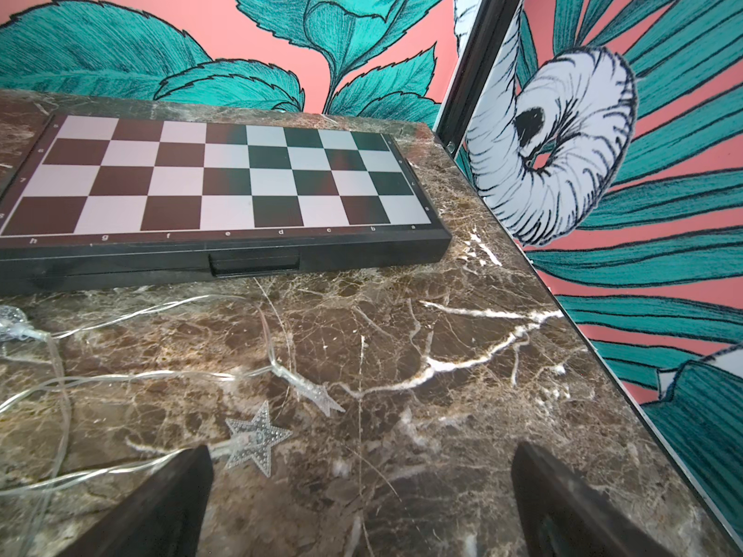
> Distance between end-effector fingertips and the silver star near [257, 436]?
7.8 centimeters
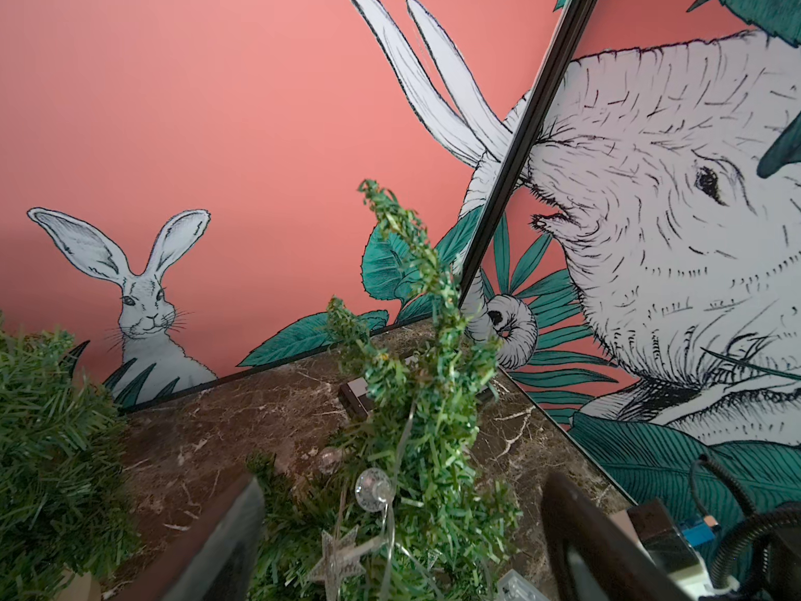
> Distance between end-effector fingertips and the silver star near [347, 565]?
9.4 centimeters
